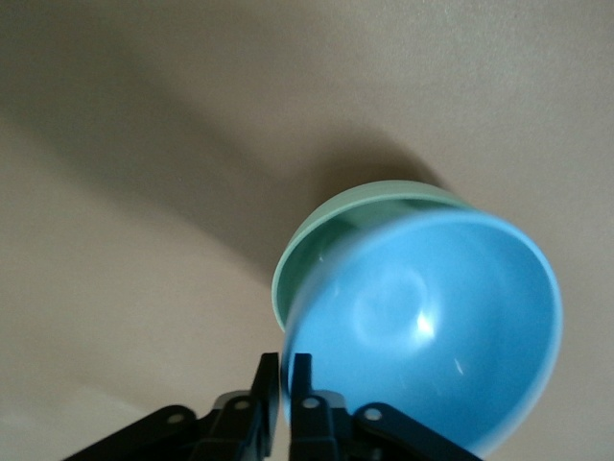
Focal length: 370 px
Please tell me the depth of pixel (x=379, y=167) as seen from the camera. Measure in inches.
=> About 8.7 in
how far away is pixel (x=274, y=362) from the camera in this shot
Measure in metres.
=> About 0.152 m
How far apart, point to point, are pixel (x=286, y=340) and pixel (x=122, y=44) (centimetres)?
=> About 16.8 cm
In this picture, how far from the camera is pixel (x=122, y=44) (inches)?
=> About 7.4 in
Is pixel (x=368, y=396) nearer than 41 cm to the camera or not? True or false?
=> True
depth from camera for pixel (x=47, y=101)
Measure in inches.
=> About 8.0 in
